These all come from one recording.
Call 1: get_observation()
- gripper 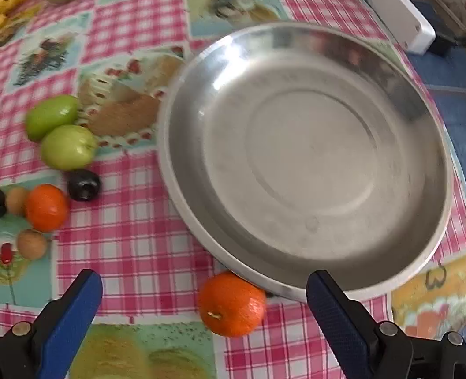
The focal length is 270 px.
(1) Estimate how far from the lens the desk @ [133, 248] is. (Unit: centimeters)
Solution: approximately 18.0 centimeters
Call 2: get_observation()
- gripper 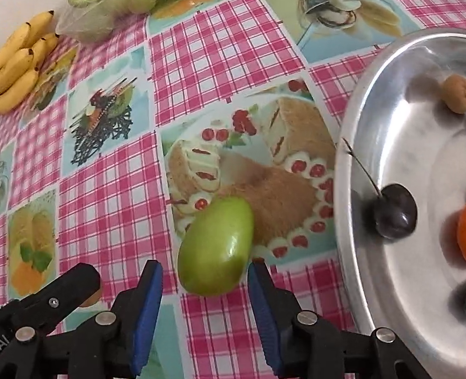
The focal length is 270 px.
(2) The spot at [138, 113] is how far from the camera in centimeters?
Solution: approximately 21.8 centimeters
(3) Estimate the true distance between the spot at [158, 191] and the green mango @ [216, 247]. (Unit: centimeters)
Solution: approximately 7.8 centimeters
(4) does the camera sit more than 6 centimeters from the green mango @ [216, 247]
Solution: yes
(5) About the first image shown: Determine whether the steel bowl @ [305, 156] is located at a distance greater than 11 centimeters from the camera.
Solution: yes
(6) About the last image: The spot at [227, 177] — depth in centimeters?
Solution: approximately 17.2 centimeters
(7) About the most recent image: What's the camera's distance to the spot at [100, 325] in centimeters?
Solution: approximately 6.8 centimeters
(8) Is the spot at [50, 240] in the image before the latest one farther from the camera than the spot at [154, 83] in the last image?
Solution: no
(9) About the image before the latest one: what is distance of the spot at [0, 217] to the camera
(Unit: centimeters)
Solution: approximately 18.4 centimeters
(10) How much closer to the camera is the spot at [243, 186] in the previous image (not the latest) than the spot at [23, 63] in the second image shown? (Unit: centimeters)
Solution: 9.5 centimeters
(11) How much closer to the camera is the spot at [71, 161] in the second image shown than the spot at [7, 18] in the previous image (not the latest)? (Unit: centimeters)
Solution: 7.4 centimeters
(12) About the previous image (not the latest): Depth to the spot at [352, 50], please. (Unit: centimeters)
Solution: approximately 21.7 centimeters
